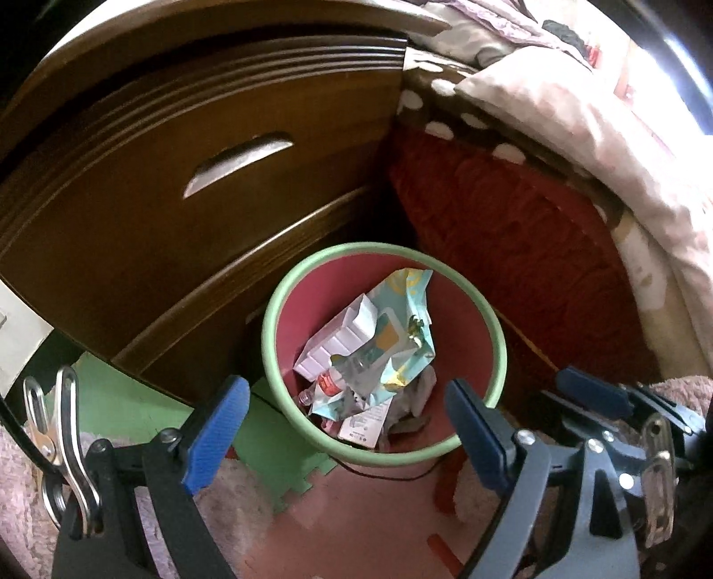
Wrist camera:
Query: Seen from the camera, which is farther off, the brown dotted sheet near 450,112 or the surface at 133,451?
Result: Farther: the brown dotted sheet near 450,112
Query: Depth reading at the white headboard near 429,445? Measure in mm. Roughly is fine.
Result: I'd need a view that shows the white headboard, and this one doesn't.
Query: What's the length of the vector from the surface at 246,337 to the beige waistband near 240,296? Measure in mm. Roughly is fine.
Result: I can't see the beige waistband here.
